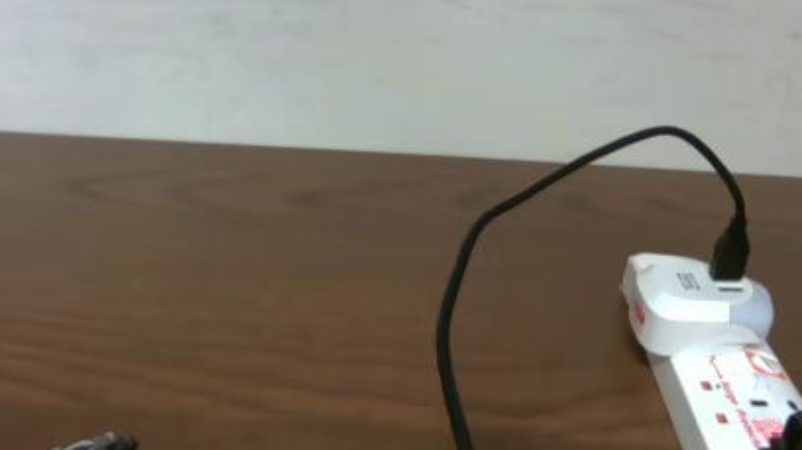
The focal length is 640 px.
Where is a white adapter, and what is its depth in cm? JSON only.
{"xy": [700, 319], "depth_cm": 34.9}
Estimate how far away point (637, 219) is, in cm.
51.9
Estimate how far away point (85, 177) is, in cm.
54.4
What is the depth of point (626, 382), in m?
0.353
